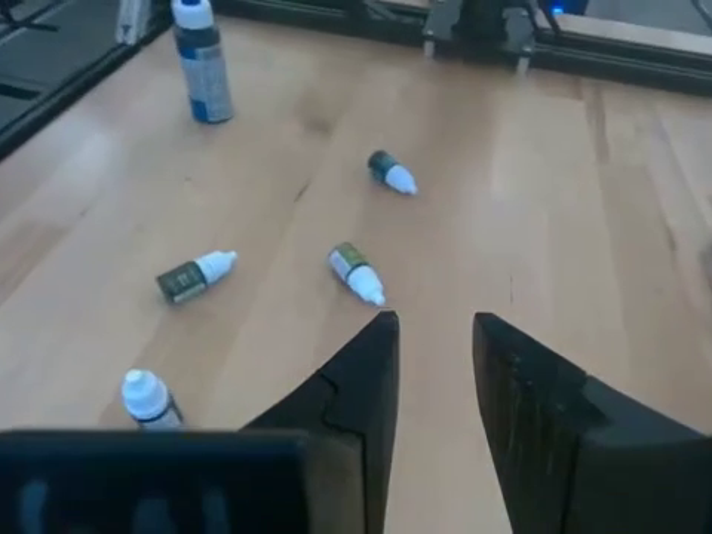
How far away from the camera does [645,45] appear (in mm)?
532

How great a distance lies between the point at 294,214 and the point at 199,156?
0.342ft

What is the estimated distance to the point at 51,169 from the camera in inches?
14.80

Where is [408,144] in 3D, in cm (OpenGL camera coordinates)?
(4.7, 10.7, -41.7)

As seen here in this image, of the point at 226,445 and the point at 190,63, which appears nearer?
the point at 226,445

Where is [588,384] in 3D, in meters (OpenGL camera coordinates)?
(0.036, -0.018, -0.071)

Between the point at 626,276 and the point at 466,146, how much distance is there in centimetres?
17.5

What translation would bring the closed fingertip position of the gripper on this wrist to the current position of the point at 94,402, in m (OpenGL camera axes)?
(-0.151, -0.051, -0.145)

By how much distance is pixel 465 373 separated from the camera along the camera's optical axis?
269 millimetres

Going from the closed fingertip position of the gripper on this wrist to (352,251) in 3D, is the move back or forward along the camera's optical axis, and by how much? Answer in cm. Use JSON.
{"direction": "forward", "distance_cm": 20.0}

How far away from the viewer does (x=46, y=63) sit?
90.06 inches

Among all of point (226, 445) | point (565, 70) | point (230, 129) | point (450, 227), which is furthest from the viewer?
point (565, 70)

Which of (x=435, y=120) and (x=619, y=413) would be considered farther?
(x=435, y=120)

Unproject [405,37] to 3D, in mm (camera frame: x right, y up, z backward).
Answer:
(58, 262, -543)

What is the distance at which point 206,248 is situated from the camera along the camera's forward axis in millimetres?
327

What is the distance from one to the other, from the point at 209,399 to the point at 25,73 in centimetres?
257.5

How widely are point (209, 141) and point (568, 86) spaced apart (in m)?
0.377

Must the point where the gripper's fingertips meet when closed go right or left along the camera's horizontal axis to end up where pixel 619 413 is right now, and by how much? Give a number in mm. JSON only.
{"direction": "right", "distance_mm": 17}

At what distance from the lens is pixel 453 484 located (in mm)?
228

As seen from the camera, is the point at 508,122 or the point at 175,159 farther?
the point at 508,122

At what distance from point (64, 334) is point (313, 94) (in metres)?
0.304

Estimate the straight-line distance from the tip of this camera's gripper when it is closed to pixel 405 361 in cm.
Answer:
16.9

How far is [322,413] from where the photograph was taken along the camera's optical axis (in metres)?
0.063

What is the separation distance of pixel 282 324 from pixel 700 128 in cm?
46.3

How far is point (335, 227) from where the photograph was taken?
1.128 feet

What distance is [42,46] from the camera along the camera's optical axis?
240.5 centimetres

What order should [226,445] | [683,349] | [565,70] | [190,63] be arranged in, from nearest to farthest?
[226,445] → [683,349] → [190,63] → [565,70]
